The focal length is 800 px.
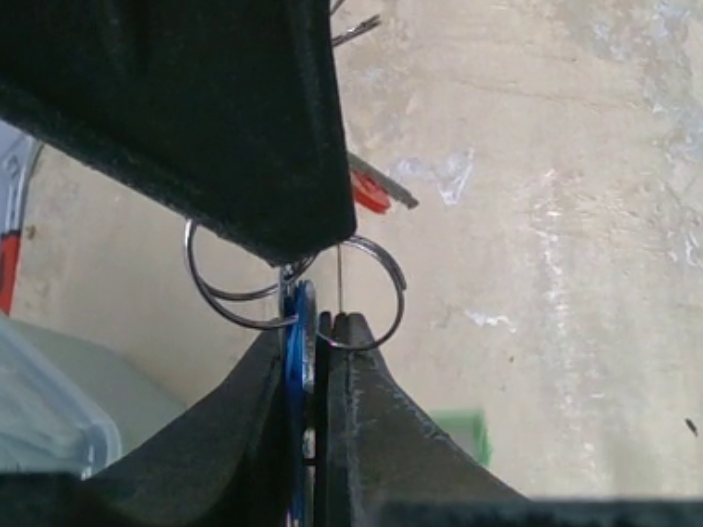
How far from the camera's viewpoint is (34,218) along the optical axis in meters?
0.72

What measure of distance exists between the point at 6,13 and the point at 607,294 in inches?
12.90

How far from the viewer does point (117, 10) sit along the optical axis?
7.7cm

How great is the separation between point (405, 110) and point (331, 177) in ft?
1.23

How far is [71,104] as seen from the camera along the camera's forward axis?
8.0 cm

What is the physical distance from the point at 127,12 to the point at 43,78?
1.1cm

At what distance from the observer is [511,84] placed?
0.42 m

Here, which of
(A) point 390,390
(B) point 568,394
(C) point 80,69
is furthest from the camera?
(B) point 568,394

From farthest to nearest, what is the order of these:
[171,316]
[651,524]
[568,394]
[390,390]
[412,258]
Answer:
[171,316]
[412,258]
[568,394]
[390,390]
[651,524]

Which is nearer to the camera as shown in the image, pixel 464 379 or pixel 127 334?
pixel 464 379

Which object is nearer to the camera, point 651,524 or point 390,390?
point 651,524

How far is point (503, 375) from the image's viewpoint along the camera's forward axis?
38.7 cm

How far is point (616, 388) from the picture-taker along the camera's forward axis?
13.79 inches

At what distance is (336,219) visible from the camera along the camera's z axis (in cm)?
10.3

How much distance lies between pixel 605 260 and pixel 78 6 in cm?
32.5

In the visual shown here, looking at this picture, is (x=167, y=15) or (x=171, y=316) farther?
(x=171, y=316)

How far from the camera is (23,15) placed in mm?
74

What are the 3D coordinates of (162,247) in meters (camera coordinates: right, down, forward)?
(-0.138, -0.012, 0.584)

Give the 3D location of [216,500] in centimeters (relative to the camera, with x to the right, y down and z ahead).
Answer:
(-1.1, 2.0, 6.8)

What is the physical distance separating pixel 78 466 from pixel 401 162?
0.23 metres

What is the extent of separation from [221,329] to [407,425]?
17.30 inches

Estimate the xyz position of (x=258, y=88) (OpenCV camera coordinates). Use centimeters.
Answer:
(-1.1, -2.0, 8.9)

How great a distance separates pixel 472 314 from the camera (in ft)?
1.33
